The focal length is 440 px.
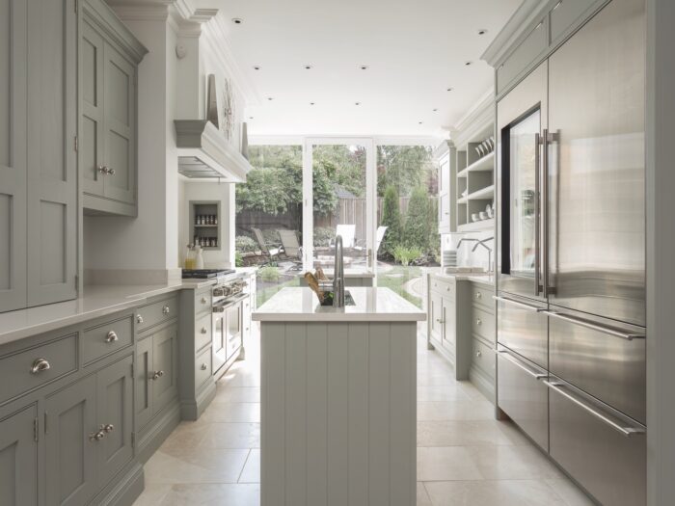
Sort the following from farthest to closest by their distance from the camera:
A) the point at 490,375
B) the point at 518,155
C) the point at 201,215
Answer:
the point at 201,215 → the point at 490,375 → the point at 518,155

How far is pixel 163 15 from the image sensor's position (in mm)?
3014

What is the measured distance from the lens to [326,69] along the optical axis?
4.07m

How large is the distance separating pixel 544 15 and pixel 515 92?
0.48 meters

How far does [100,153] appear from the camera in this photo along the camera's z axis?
2.51 meters

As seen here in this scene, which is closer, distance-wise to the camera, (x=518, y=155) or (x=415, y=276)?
(x=518, y=155)

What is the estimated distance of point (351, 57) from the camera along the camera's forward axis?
382 cm

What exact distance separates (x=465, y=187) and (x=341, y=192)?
1.82 meters

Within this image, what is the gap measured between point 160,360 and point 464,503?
1.89 meters

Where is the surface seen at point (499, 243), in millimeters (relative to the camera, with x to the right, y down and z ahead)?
(1116, -67, 3027)

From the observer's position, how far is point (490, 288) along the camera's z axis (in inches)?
137

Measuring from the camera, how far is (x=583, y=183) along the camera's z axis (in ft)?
6.58

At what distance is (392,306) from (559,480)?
130 cm

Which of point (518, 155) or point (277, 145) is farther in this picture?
point (277, 145)

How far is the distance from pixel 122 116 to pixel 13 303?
1575mm

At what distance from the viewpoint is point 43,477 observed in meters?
1.47

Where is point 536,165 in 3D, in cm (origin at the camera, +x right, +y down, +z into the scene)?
(111, -49, 244)

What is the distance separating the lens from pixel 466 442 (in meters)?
2.73

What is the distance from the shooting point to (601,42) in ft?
6.19

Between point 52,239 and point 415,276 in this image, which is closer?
point 52,239

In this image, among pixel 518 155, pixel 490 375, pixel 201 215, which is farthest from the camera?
pixel 201 215

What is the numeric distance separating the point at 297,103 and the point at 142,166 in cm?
242

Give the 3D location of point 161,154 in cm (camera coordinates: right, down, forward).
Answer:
(-121, -68, 302)
